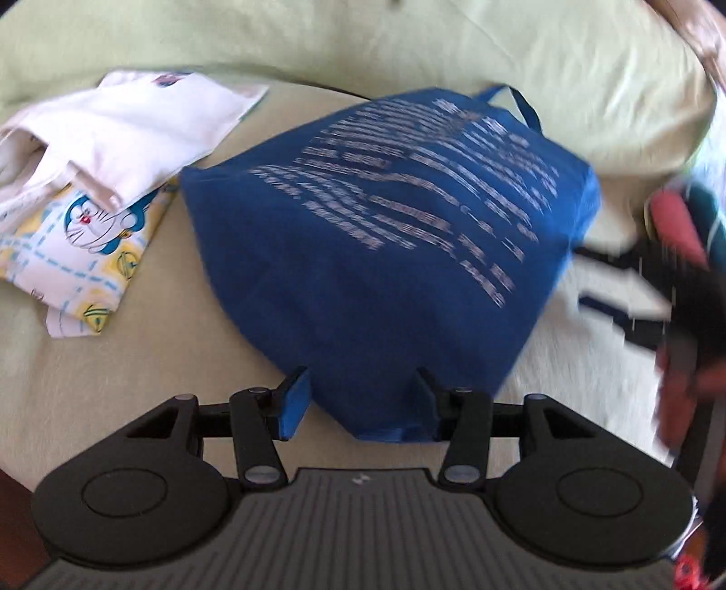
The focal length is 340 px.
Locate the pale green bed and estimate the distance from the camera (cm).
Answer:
(150,363), 14.4 cm

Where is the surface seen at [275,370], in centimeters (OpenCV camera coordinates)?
(-4.5, 3.6, 16.0)

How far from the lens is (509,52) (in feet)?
1.194

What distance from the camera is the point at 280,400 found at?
9.7cm

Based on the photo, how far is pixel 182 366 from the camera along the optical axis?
0.148 m

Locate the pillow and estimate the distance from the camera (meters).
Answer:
[453,41], 0.358 meters

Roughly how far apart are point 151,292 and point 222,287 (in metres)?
0.045

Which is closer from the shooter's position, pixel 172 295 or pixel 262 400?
pixel 262 400

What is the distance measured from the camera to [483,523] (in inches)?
1.80

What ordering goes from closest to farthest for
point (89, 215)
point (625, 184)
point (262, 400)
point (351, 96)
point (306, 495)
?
point (306, 495), point (262, 400), point (89, 215), point (351, 96), point (625, 184)

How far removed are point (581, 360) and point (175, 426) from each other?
25.9 centimetres

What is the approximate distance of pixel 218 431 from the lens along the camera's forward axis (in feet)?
0.282

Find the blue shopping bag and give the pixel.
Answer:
(386, 253)

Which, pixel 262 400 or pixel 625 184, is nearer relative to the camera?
pixel 262 400

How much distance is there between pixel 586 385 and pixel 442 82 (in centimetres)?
43.7

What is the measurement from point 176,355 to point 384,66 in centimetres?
45.3

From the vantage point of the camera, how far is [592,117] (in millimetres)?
429

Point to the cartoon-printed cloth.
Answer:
(86,253)

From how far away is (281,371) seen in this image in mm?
160

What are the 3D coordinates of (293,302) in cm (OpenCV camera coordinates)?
(-3.6, 0.2, 16.4)

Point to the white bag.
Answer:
(127, 132)

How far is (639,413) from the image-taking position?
21.5 centimetres
